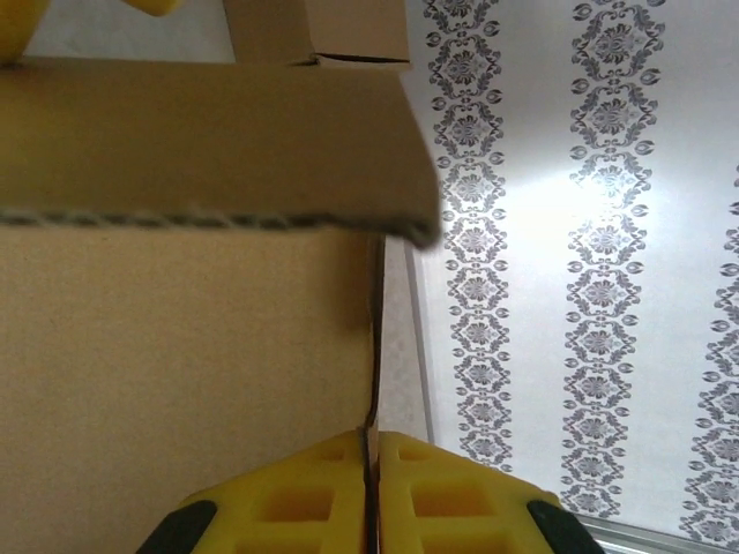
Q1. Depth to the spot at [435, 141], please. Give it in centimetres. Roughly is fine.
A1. 48 centimetres

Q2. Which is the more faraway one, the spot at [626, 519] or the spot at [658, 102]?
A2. The spot at [626, 519]

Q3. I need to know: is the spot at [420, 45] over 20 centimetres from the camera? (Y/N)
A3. Y

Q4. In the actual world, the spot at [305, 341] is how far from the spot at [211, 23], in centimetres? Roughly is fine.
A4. 21 centimetres

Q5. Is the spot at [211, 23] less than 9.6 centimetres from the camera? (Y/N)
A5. N

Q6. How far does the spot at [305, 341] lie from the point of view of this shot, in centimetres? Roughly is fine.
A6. 12 centimetres

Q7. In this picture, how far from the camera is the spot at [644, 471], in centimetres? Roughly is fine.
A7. 54 centimetres

